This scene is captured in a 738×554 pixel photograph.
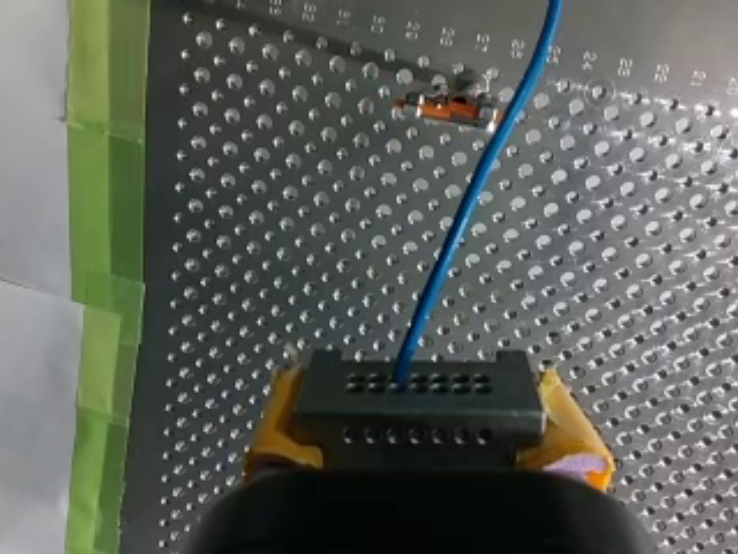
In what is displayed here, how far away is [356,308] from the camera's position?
45.5 centimetres

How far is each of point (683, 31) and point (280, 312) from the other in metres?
0.29

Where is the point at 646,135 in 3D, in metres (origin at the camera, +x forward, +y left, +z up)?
(0.390, -0.158, 0.081)

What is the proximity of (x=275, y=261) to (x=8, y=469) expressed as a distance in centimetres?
28.9

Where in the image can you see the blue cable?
(471, 197)

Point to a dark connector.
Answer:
(418, 402)

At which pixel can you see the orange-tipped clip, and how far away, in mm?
[448,109], 249 mm

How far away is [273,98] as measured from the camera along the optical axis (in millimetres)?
422

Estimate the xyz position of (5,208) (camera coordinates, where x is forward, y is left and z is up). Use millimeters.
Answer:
(478, 240, 45)

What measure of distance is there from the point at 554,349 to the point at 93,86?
330mm

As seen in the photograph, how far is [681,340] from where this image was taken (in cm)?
42.2

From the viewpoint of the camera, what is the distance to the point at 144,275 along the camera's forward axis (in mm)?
474

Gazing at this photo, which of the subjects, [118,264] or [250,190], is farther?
[118,264]

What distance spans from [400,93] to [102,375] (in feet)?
0.95

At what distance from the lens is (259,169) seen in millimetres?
437

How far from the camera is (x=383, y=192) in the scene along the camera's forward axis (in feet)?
1.40

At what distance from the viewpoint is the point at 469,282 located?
43.5 centimetres

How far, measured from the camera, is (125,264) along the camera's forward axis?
0.47 metres

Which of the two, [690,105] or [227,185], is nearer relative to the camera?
[690,105]

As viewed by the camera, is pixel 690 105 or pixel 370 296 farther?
pixel 370 296
